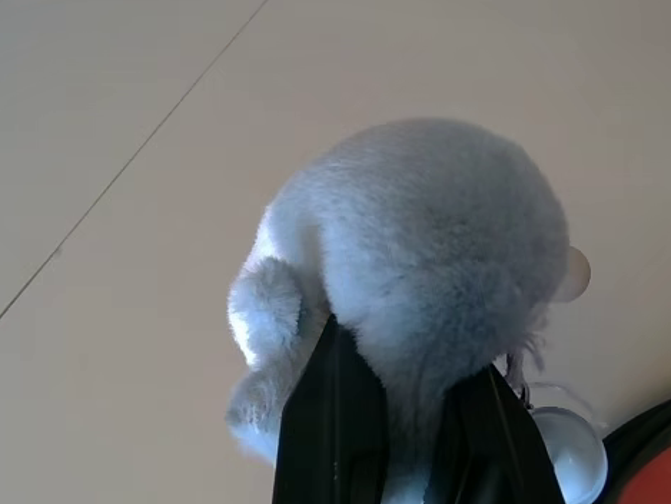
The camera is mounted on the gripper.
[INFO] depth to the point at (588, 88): 24.4 cm.
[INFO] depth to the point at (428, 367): 9.9 cm.
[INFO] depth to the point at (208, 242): 27.4 cm.
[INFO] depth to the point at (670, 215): 20.1 cm.
